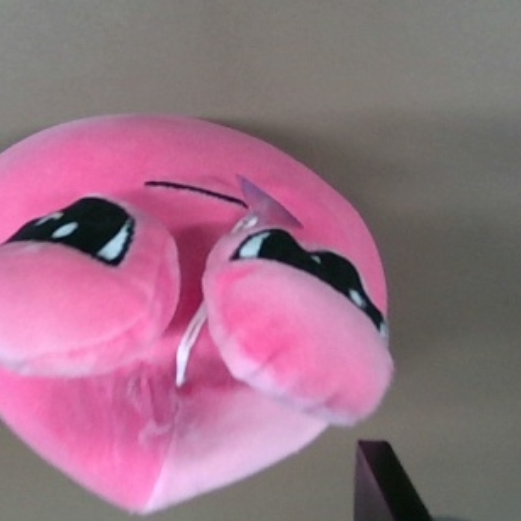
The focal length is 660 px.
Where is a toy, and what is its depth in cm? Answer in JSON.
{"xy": [158, 292], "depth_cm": 16.2}
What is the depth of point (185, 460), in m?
0.21
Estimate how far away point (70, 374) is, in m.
0.15
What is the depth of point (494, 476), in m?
0.36
